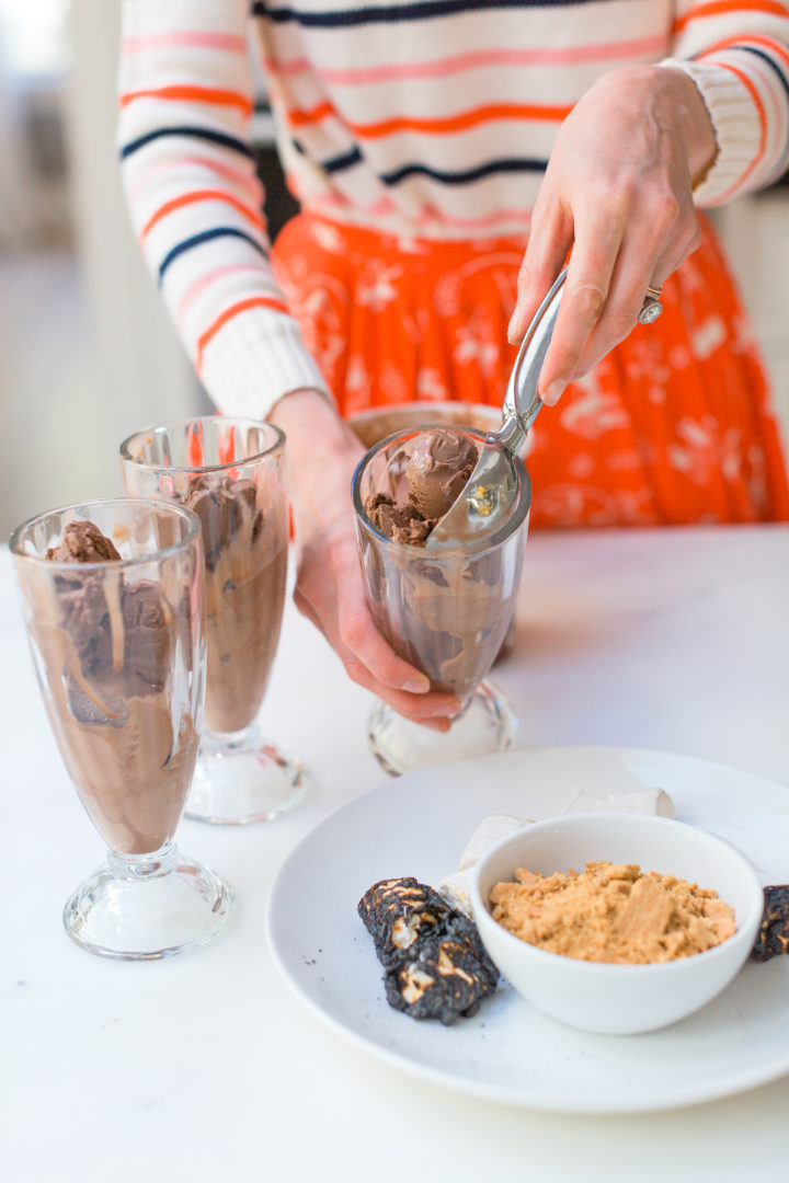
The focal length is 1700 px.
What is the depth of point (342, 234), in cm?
112.9
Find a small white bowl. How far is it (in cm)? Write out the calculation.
Location: (608, 980)
Endpoints: (476, 919), (759, 921)
Size in pixels = sqrt((759 - 476)^2 + (921 - 919)^2) = 283 px
Physical size: about 10.1 cm
Depth = focal length * physical size / size in pixels = 1700 * 10.1 / 283 = 60.7 cm
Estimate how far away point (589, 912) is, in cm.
62.4
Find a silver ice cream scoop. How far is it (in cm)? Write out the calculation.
Location: (503, 441)
Endpoints: (460, 546), (564, 271)
Size in pixels = sqrt((564 - 460)^2 + (546 - 271)^2) = 294 px
Physical size: about 12.9 cm
Depth = focal length * physical size / size in pixels = 1700 * 12.9 / 294 = 74.6 cm
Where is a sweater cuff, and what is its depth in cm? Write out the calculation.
Location: (725, 128)
Endpoints: (716, 65), (725, 197)
Size in pixels = sqrt((725 - 716)^2 + (197 - 65)^2) = 132 px
Physical size: about 6.8 cm
Depth = focal length * physical size / size in pixels = 1700 * 6.8 / 132 = 87.6 cm
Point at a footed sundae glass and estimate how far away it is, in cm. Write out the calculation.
Location: (124, 711)
Endpoints: (103, 502), (152, 956)
Size in pixels = sqrt((152 - 103)^2 + (956 - 502)^2) = 457 px
Physical size: about 18.0 cm
Depth = focal length * physical size / size in pixels = 1700 * 18.0 / 457 = 67.0 cm
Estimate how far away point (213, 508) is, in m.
0.737
